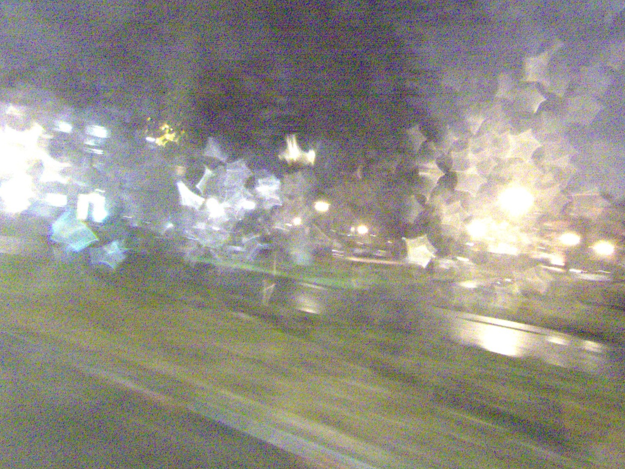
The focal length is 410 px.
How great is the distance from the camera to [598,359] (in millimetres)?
6901

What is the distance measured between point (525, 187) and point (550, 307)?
2895 inches

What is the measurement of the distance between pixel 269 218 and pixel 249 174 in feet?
10.4

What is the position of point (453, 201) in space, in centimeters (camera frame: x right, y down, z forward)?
(2441, -541, 7067)

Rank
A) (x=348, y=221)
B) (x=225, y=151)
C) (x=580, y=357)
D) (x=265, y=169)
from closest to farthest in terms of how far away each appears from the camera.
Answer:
(x=580, y=357) < (x=265, y=169) < (x=225, y=151) < (x=348, y=221)

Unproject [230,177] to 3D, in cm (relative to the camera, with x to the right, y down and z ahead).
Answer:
(-458, -303, 2304)

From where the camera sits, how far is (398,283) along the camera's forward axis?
1544 centimetres

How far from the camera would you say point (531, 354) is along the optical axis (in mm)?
6804

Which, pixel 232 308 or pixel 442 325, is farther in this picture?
pixel 442 325

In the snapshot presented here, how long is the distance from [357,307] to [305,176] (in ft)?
27.5

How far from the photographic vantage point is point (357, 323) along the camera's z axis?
7.50 meters

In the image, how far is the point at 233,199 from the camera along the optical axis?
25416mm

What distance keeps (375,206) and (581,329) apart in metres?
14.4

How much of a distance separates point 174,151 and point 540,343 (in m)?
7.65

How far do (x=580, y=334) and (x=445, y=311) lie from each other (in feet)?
9.91

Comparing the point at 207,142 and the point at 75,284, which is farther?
the point at 207,142

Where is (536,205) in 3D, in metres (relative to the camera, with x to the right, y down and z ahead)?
(42.07, -5.18, 76.52)

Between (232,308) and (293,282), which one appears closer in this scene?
(232,308)

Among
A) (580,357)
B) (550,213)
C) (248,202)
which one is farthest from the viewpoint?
(550,213)

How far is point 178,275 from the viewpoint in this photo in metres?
11.0

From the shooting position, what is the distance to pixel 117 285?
8574 mm

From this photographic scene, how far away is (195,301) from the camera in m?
7.59

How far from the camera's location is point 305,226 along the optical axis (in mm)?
17152
